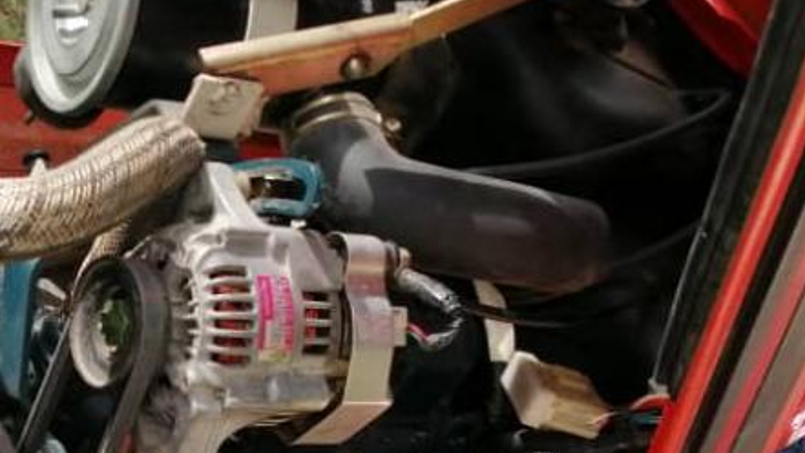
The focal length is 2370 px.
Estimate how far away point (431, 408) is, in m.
1.427
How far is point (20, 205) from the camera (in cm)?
121.4
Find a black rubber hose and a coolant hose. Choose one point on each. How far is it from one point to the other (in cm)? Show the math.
Black rubber hose: at (449, 207), depth ≈ 133.4 cm
Coolant hose: at (41, 196), depth ≈ 122.3 cm
Gap across the image ≈ 22.7 cm
Depth gap = 133.4 − 122.3 = 11.1 cm
Total distance = √(gap across the image² + depth gap²) = √(22.7² + 11.1²) = 25.3 cm
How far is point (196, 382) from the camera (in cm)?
121.9
